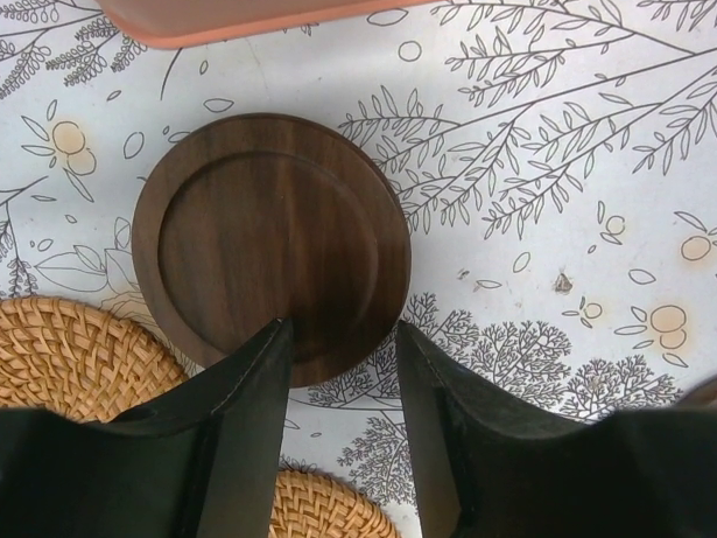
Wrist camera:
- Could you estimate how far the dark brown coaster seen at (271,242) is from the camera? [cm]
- 14.2 cm
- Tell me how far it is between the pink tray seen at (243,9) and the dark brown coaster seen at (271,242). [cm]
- 6.4 cm
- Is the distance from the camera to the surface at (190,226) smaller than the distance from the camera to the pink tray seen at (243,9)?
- no
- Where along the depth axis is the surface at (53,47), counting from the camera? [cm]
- 13.6 cm
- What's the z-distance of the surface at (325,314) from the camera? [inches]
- 5.8 in
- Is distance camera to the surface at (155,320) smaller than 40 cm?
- yes
